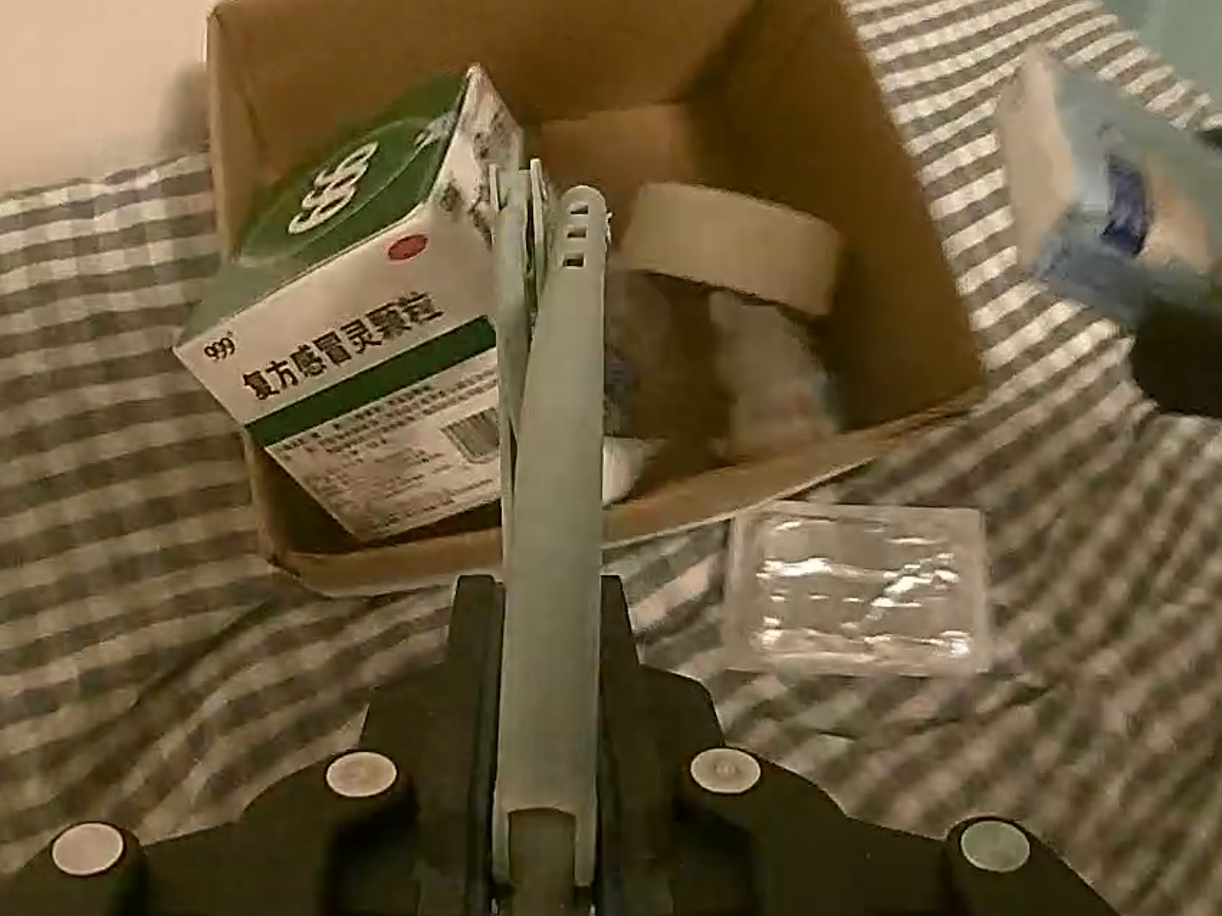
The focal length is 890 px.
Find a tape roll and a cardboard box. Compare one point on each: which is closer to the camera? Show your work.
Tape roll: pixel (728, 242), depth ≈ 27.8 cm
Cardboard box: pixel (712, 59), depth ≈ 35.6 cm
Depths: 27.8 < 35.6
Closer: tape roll
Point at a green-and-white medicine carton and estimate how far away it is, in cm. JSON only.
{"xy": [345, 332], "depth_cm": 18.9}
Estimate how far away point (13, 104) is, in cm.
30.9
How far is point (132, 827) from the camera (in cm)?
24.0
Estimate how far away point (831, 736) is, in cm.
26.0
